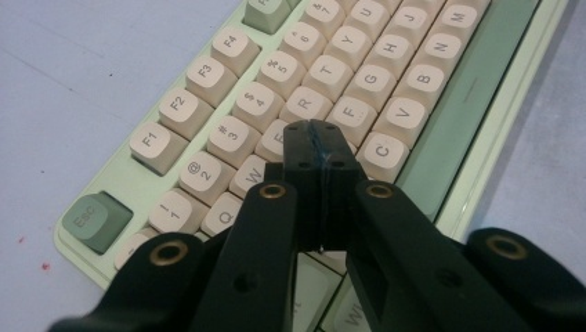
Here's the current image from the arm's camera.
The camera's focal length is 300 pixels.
### Give the depth of the green Esc key at <96, 220> relative to the camera. (in inches)
4.4 inches

### What depth would a depth sensor at the camera report for the long green space bar at <466, 89>? (in inches)
4.8 inches

### What's the depth to the cream keys at <350, 109>? (in inches)
4.8 inches

### Camera distance of pixel <122, 71>? (in inches)
7.7 inches

### How far is pixel <82, 28> beyond pixel <172, 255> as seen from the camera? (in inches)
6.2 inches

### distance camera pixel <521, 143>
(in inches)
5.4 inches

### Can you measure the green Esc key at <96, 220> to pixel <122, 71>? (in inches)
4.9 inches

